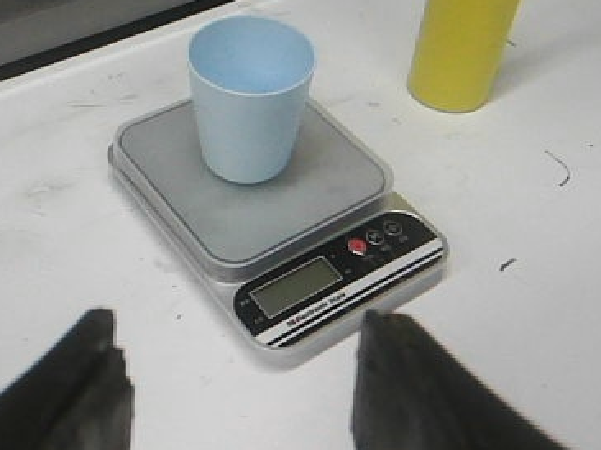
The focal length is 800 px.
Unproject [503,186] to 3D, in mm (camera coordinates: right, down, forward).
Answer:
(142, -28, 576)

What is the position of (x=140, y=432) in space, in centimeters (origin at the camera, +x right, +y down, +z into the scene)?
(-8.4, 10.8, 42.4)

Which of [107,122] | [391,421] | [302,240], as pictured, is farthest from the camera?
[107,122]

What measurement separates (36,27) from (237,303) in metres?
0.29

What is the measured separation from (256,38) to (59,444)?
0.42 meters

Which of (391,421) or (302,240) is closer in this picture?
(391,421)

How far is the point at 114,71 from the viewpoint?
630 millimetres

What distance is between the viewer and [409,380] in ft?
0.33

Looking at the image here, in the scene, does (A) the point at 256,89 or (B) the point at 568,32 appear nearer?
(A) the point at 256,89

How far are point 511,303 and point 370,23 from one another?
307 mm

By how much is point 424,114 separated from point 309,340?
9.75 inches

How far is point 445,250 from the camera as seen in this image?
50.3cm

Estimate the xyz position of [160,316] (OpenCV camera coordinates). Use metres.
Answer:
(-0.083, 0.054, 0.473)

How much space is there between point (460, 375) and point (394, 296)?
0.39m

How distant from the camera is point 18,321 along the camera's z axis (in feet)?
1.52

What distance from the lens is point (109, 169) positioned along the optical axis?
21.82 inches

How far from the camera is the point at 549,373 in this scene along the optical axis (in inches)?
18.60

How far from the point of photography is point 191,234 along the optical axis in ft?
1.54

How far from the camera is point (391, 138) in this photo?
0.60 metres

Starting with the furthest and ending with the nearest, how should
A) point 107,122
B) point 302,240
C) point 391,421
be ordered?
point 107,122 → point 302,240 → point 391,421

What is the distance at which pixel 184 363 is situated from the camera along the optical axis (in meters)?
0.45

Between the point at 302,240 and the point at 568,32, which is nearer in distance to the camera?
the point at 302,240

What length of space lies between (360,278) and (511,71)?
0.937ft
